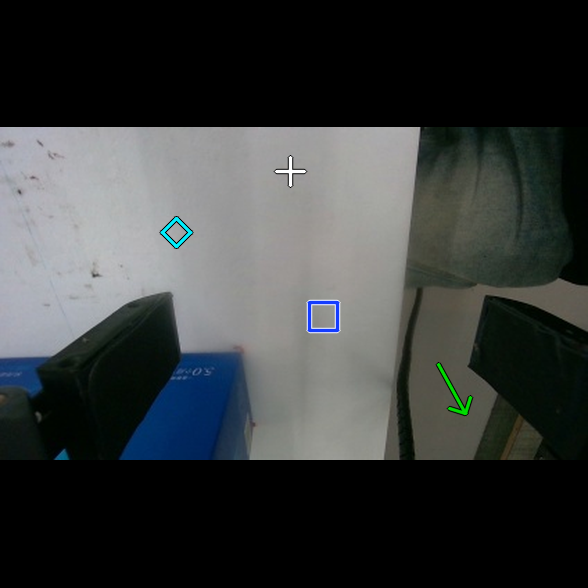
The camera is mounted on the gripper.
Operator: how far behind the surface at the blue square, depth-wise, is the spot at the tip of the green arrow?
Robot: 84.3 cm
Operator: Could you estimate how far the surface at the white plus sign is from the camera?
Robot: 21.7 cm
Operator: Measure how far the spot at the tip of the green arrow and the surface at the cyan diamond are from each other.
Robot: 123.6 cm
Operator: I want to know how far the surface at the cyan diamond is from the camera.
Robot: 23.5 cm
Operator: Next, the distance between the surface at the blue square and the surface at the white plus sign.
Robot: 12.1 cm
